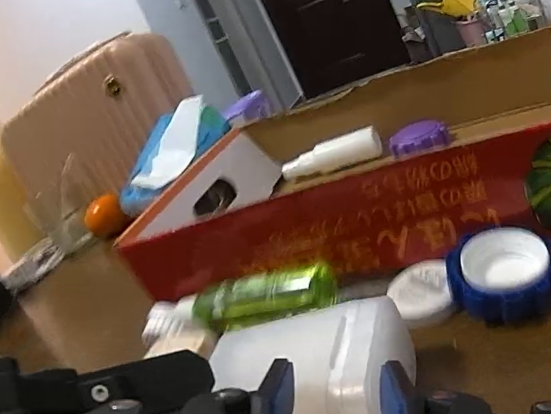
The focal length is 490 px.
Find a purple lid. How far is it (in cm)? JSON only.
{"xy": [420, 137], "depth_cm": 40.5}
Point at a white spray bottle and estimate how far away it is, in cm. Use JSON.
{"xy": [336, 153], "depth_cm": 44.9}
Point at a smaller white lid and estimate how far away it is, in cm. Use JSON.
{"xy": [422, 292], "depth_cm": 24.5}
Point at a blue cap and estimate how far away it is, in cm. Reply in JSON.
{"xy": [504, 273], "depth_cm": 21.0}
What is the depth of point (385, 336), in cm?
16.2
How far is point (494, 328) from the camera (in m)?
0.215
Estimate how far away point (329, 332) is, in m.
0.166
